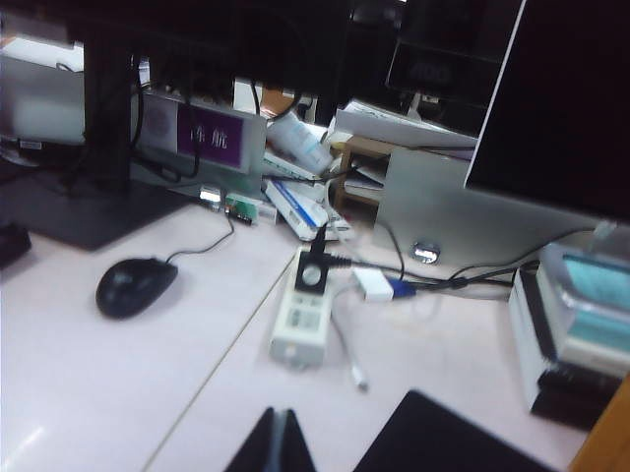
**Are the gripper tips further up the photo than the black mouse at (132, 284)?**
No.

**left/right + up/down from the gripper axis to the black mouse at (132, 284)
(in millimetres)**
Go 204 mm to the left and 205 mm down.

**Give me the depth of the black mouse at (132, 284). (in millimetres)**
Roughly 492 mm.

